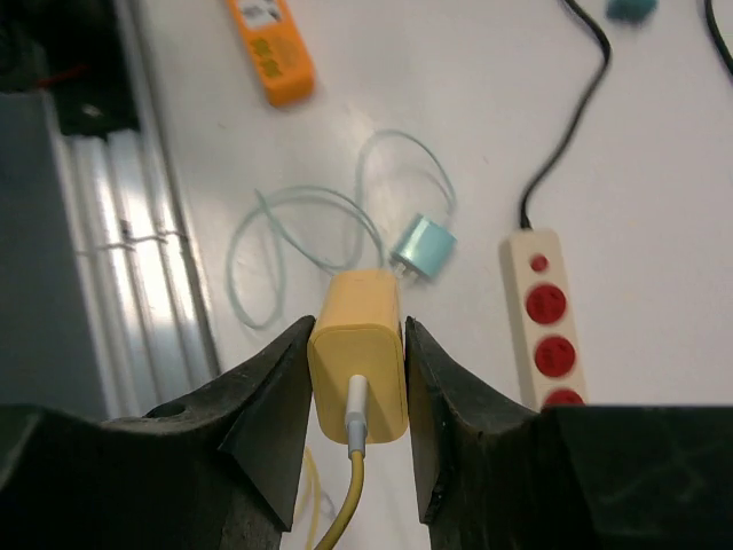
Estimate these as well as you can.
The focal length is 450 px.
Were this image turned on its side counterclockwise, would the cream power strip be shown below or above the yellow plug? above
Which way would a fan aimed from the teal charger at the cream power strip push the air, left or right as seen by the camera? right
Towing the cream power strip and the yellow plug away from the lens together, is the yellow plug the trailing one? yes
